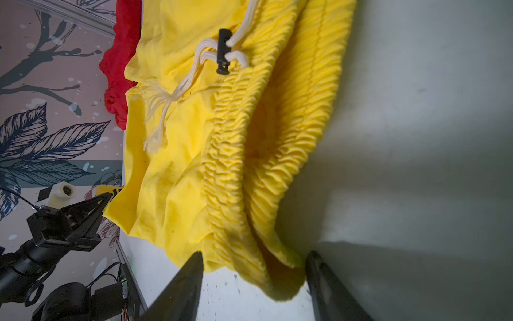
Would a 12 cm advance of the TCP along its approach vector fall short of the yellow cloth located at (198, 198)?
no
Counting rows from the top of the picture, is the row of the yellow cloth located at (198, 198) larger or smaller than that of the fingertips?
smaller
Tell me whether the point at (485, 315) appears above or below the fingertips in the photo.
below
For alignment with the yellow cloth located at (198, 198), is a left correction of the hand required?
yes
